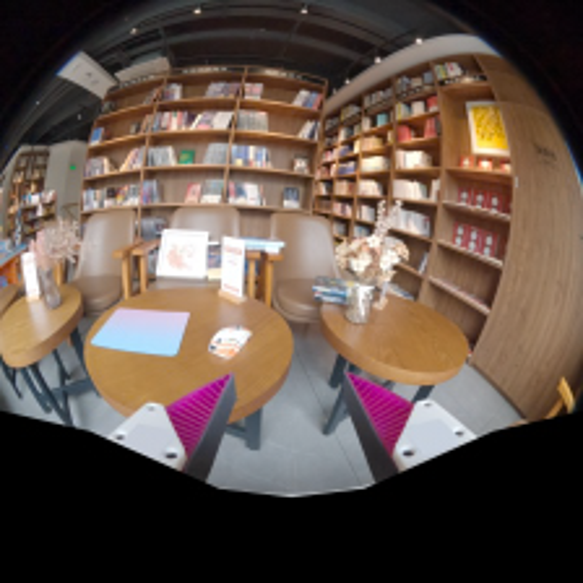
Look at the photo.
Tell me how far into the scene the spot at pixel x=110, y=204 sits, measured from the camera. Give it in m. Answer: 1.65
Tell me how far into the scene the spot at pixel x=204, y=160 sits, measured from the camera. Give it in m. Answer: 1.77
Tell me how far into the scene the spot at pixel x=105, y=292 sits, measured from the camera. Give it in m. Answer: 0.84
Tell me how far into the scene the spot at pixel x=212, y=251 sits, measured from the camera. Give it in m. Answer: 1.23
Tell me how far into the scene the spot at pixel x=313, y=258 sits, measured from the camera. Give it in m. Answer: 1.44
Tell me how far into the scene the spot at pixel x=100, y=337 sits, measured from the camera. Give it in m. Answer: 0.42
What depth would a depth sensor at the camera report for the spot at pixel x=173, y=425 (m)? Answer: 0.08
